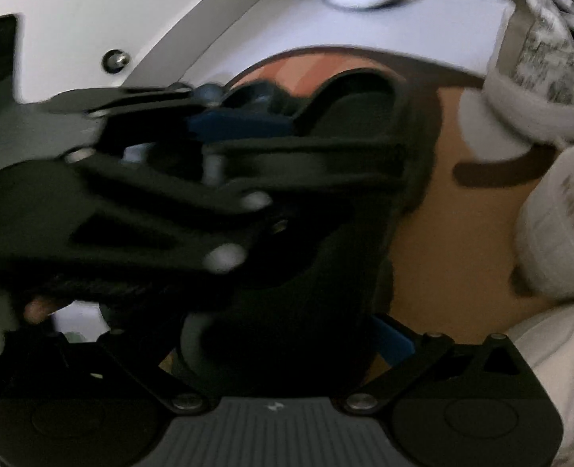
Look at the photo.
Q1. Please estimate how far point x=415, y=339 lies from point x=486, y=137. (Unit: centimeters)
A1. Around 19cm.

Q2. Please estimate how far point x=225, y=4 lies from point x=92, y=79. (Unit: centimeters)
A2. Around 27cm.

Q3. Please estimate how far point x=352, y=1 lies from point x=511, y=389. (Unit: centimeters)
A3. Around 43cm.

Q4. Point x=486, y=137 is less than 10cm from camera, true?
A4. No

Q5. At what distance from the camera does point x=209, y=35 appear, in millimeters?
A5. Looks like 434mm.

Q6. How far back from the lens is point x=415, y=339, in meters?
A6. Somewhere near 0.09m.

